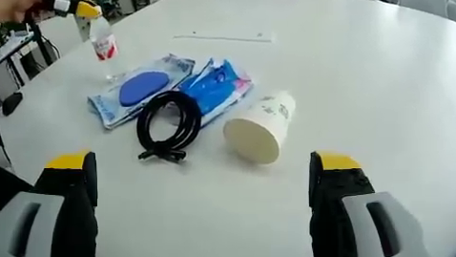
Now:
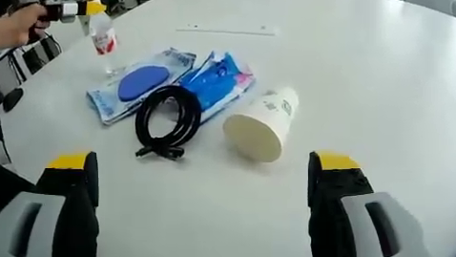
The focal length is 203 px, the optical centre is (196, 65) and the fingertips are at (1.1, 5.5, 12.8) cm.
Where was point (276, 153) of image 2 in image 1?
[274, 155]
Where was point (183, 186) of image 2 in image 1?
[184, 188]
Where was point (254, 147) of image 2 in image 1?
[253, 150]
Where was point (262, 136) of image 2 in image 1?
[261, 139]
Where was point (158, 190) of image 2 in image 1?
[161, 192]
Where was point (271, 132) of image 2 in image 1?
[270, 135]
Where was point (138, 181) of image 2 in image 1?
[140, 183]
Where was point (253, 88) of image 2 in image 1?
[251, 93]
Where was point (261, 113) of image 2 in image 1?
[260, 117]
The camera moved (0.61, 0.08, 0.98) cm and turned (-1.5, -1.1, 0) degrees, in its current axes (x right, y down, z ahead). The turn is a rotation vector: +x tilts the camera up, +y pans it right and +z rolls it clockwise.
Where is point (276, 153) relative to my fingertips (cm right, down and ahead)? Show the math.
Same point in image 1: (274, 155)
Lens distortion: too large to triangulate
Estimated depth: about 18.9 cm
Right of the camera: about 8.5 cm
Down from the camera: about 9.3 cm
Offset = (right, down, depth) - fingertips = (8.5, 9.3, 18.9) - (1.1, 5.5, 12.8) = (7.4, 3.8, 6.1) cm
Is that point where the fingertips would close? no
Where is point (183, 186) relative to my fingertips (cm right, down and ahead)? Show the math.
Same point in image 1: (184, 188)
Lens distortion: too large to triangulate
Estimated depth: about 21.1 cm
Right of the camera: about -1.5 cm
Down from the camera: about 14.4 cm
Offset = (right, down, depth) - fingertips = (-1.5, 14.4, 21.1) - (1.1, 5.5, 12.8) = (-2.6, 8.9, 8.3) cm
Is that point where the fingertips would close? no
